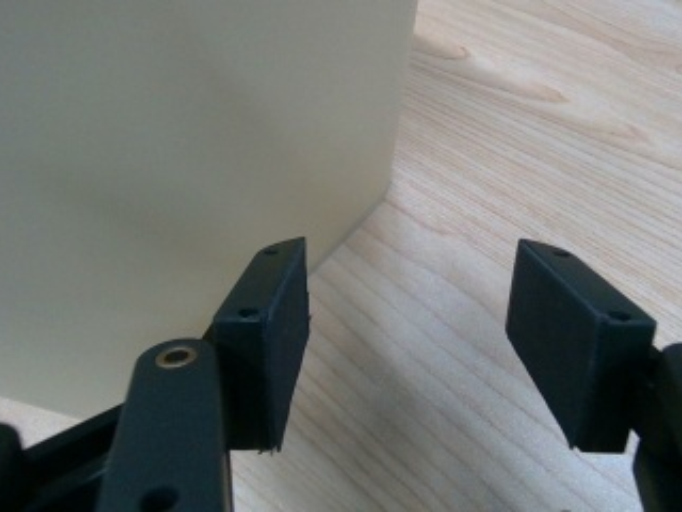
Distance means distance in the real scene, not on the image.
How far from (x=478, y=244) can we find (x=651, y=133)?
99 mm

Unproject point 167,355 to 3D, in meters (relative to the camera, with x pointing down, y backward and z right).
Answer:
(0.014, -0.068, -0.025)

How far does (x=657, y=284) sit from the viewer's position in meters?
0.153

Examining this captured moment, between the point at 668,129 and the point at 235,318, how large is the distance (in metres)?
0.207

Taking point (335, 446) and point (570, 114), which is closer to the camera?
point (335, 446)

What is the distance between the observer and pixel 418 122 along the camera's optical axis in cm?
19.7

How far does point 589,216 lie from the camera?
168 mm

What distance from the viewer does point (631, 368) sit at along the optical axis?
0.222ft

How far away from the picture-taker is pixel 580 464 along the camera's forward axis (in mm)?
125

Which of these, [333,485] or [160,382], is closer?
[160,382]

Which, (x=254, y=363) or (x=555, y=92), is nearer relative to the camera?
(x=254, y=363)

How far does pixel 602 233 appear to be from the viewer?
164mm

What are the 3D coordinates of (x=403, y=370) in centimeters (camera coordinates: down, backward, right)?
(3.5, -14.1, 1.9)

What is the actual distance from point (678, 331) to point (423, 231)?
0.089 metres

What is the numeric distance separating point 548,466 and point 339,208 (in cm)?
9.9

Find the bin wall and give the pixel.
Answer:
(124, 161)

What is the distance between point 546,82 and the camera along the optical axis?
8.21 inches

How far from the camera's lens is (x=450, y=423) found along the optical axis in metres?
0.133
